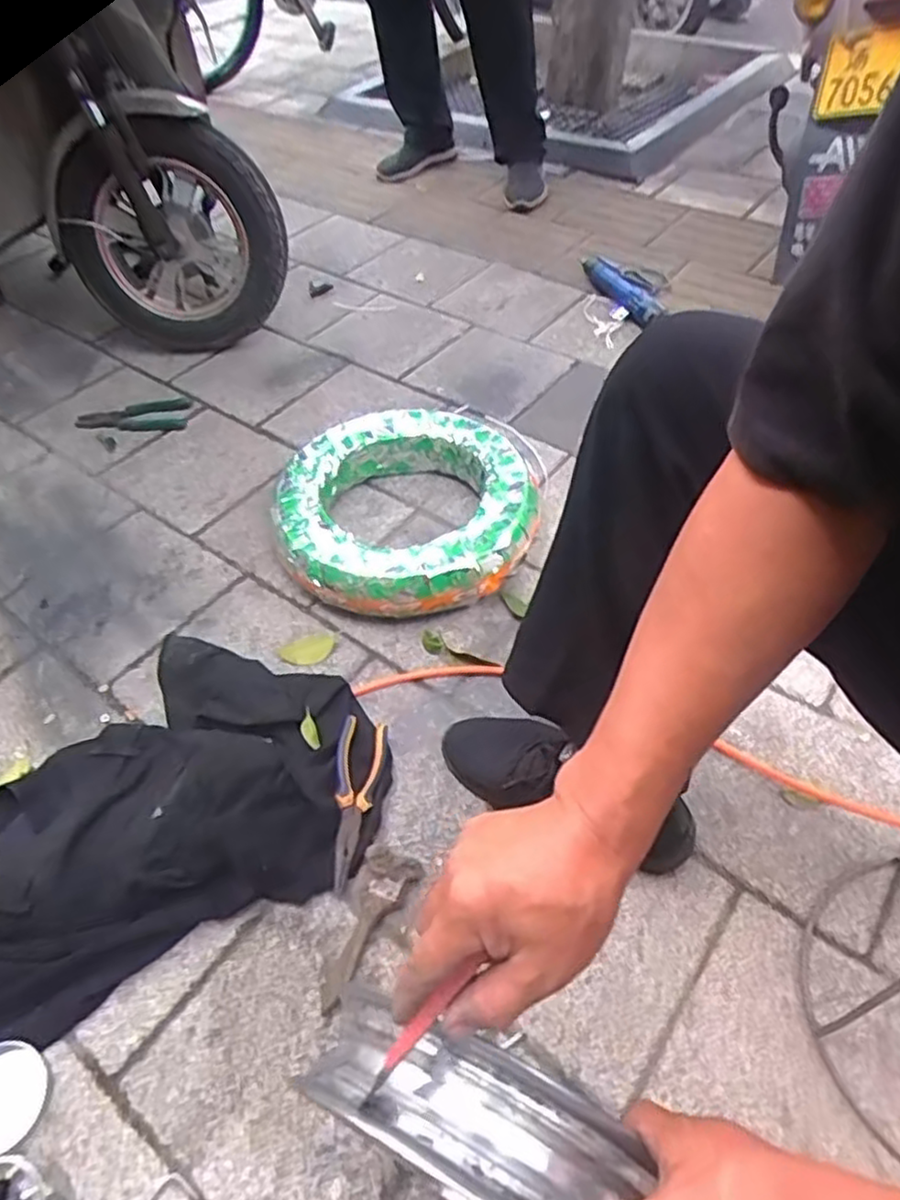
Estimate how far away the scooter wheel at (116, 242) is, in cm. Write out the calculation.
Edges: (172, 116), (172, 351)
Actual span ≈ 40.7 cm
Span in pixels = 351 − 116 = 235 px
Focal length ≈ 720 px
Distance = focal length × actual span / span in pixels = 720 × 40.7 / 235 = 124.7 cm
